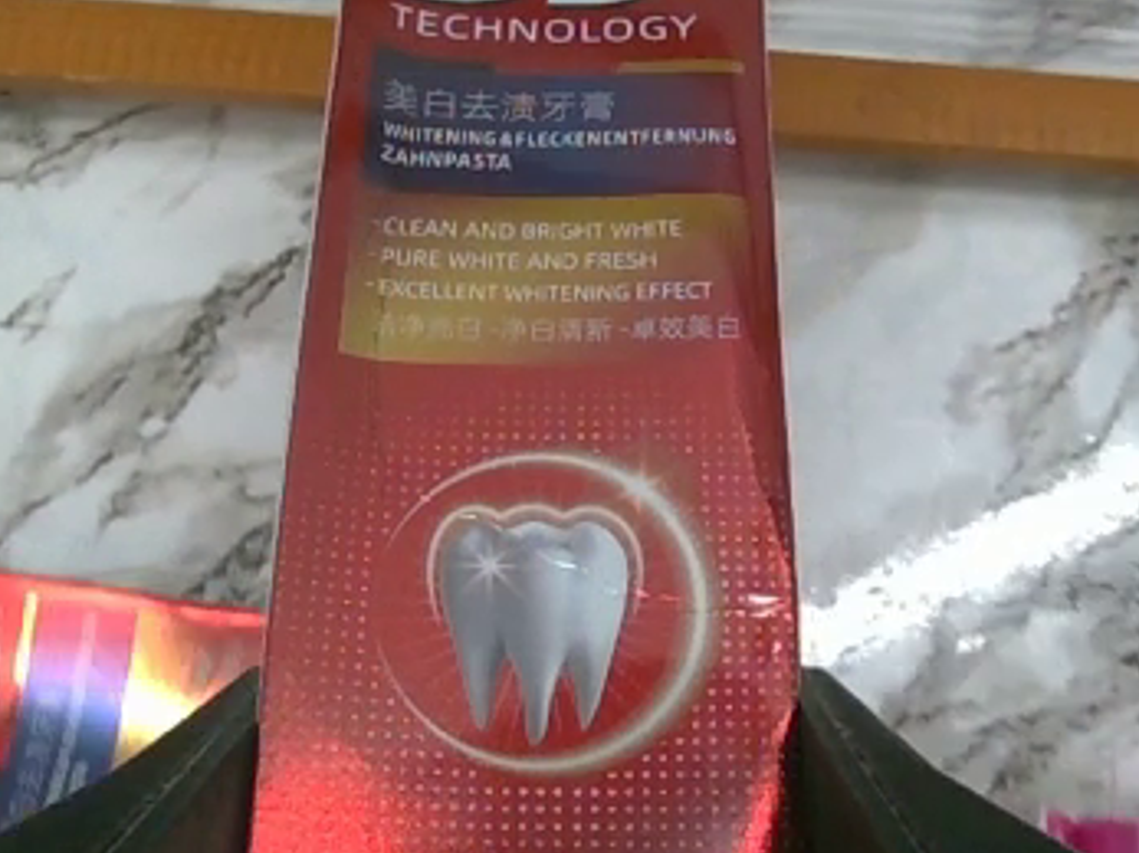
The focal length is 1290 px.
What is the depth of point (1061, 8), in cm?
31.3
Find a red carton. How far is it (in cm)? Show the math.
Position in the image: (530, 684)
Edge pixels: (298, 398), (782, 443)
Size in pixels = √((782 - 298)² + (443 - 398)²) = 486 px
Actual size ≈ 5.2 cm
Distance = focal length × actual size / size in pixels = 1290 × 5.2 / 486 = 13.8 cm
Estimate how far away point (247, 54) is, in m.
0.280
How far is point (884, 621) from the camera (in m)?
0.279
